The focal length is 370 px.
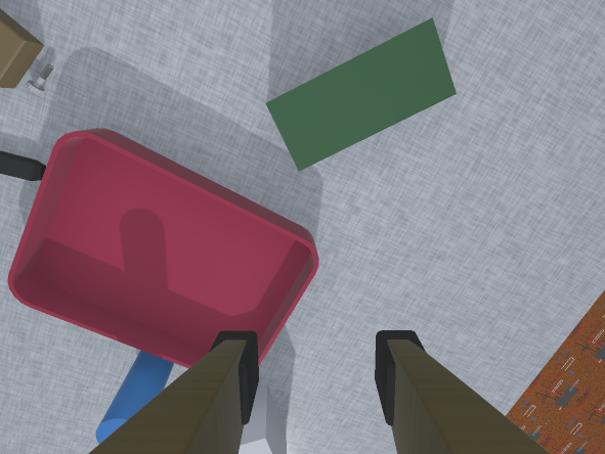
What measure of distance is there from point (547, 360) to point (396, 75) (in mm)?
292

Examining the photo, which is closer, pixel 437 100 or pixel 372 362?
pixel 437 100

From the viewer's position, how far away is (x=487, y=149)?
0.267m

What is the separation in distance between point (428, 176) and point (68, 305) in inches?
10.95

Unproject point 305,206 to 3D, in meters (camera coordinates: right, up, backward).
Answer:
(0.002, 0.015, -0.272)

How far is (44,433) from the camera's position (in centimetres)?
32.3

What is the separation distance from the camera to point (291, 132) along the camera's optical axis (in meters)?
0.219

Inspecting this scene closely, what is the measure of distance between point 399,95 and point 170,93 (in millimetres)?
146

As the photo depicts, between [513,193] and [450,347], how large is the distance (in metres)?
0.140

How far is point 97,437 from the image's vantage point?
9.27 inches

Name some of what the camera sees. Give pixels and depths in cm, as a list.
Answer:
- tray (156, 252): 27.3 cm
- cube (263, 438): 27.0 cm
- bolt (40, 80): 22.9 cm
- block (363, 95): 21.5 cm
- plug (9, 164): 24.2 cm
- cylinder (135, 392): 25.3 cm

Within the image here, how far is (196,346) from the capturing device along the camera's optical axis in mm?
298

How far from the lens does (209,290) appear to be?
28.6cm

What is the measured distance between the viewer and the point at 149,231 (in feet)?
0.878

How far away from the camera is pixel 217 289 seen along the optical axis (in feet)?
0.938

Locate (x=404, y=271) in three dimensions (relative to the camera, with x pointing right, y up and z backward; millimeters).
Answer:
(82, -36, -294)
